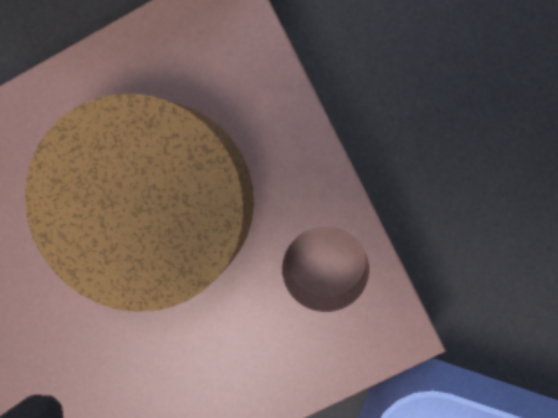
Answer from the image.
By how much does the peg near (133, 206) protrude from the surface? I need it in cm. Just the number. 2
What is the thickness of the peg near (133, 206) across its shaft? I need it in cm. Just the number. 5
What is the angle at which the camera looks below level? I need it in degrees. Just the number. 81
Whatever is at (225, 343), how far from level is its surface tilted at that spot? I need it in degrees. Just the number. 0
